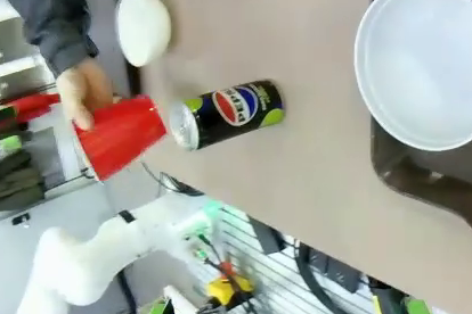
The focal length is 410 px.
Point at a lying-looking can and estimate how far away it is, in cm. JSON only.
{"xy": [204, 121], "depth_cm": 38.3}
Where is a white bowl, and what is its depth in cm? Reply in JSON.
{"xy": [141, 14], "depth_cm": 51.2}
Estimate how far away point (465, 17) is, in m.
0.259
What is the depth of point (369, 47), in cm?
28.7
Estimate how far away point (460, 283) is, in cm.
35.6
